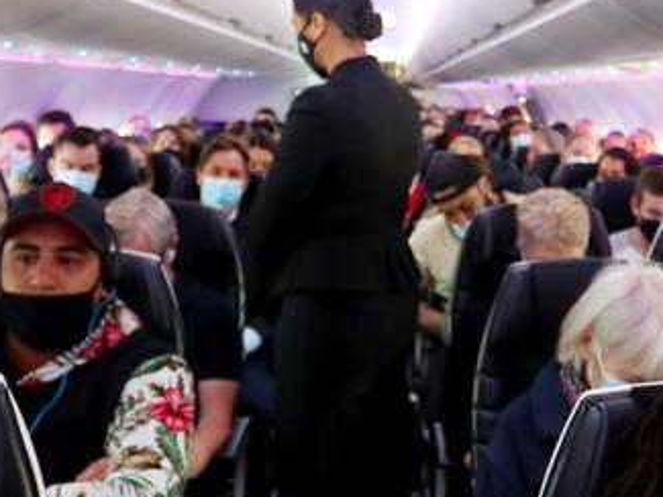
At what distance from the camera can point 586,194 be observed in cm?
668

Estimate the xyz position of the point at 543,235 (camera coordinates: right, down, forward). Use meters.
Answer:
(0.81, -0.05, 3.75)

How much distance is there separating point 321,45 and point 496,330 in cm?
106

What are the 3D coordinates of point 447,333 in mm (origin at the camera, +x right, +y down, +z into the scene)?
(571, 424, 4734)

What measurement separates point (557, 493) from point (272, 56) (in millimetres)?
15292

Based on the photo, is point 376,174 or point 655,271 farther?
point 376,174

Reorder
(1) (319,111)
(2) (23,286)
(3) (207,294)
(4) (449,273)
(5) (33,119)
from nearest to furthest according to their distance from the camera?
(2) (23,286) < (1) (319,111) < (3) (207,294) < (4) (449,273) < (5) (33,119)

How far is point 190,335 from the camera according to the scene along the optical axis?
319 centimetres

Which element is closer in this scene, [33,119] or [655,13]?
[655,13]

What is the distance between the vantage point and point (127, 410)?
2245mm

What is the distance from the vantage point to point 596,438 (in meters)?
1.72

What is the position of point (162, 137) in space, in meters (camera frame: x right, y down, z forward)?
(-1.87, -1.22, 10.21)

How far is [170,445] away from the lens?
2.21 metres

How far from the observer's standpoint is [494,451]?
7.79ft

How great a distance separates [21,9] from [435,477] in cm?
347

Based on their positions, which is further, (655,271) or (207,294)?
(207,294)

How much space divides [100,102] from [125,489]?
12361 millimetres

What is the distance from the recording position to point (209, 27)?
9.82 meters

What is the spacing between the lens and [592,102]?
1668 cm

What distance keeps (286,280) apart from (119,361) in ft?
2.84

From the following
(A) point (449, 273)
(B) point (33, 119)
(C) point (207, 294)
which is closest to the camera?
(C) point (207, 294)

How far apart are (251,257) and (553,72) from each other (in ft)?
32.9

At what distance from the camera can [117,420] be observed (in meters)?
2.24
